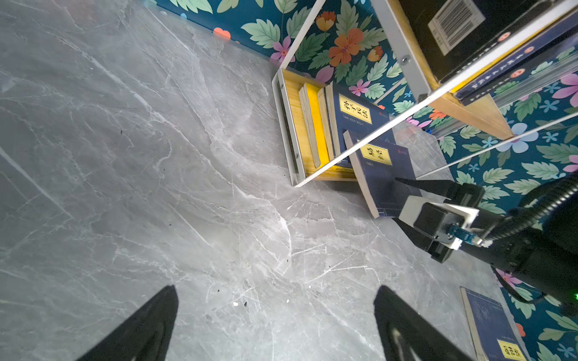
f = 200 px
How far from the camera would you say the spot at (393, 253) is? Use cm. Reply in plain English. Roughly 40.1 centimeters.
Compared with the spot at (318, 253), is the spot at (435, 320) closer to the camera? No
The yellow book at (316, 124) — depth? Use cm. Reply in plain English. It's 33.0 centimeters away.
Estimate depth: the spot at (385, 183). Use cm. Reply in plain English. 31.7 centimeters from the camera.
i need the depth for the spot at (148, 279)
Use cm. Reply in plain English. The depth is 19.7 centimeters.
